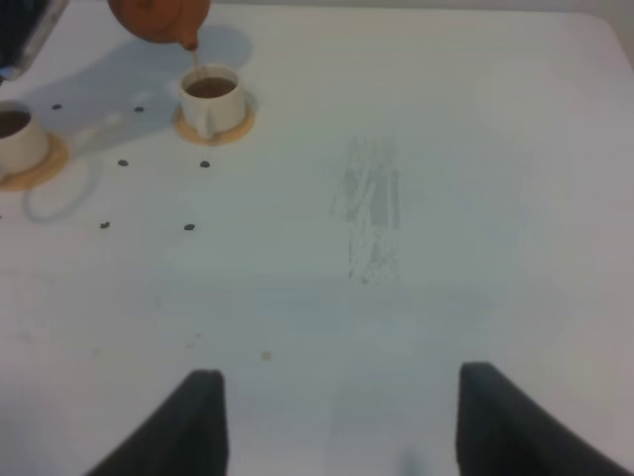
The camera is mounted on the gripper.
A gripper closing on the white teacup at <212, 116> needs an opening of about 2.1 inches.
